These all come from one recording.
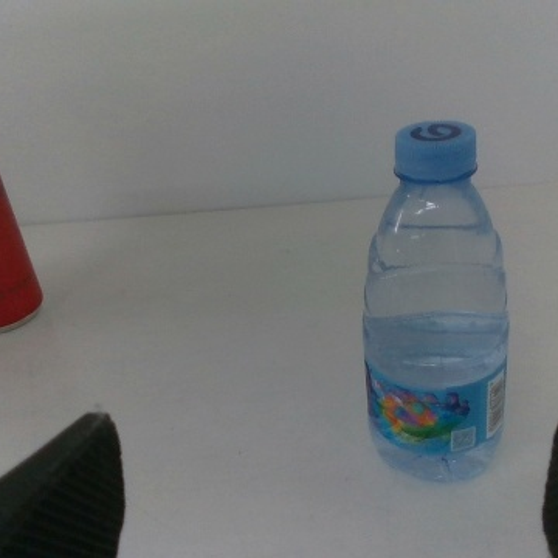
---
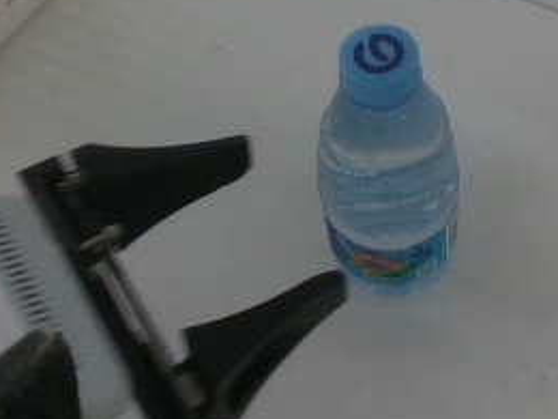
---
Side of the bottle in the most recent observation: right.
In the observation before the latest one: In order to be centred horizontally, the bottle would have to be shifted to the left.
